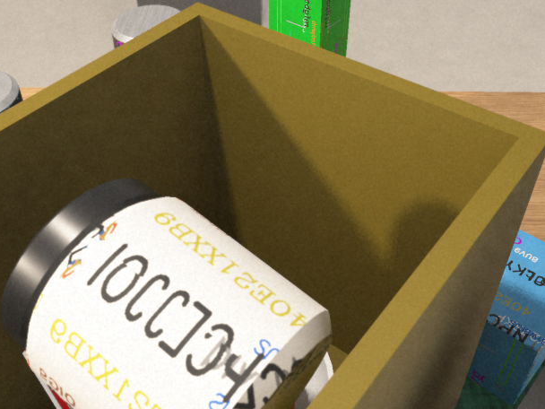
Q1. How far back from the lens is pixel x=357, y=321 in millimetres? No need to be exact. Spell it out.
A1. four hundred thirty-one millimetres

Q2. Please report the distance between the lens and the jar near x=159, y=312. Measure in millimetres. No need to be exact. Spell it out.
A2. two hundred twelve millimetres

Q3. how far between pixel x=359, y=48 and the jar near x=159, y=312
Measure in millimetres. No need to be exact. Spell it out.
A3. one thousand nine hundred thirty-nine millimetres

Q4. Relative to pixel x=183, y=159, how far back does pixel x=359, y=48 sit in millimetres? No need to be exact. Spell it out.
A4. one thousand six hundred fifty-three millimetres

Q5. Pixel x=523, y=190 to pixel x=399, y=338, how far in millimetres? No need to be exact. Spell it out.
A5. one hundred eight millimetres

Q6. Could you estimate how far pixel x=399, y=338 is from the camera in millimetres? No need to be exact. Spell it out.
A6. two hundred eight millimetres

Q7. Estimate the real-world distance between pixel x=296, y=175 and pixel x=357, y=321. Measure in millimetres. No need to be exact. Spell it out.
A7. one hundred ten millimetres

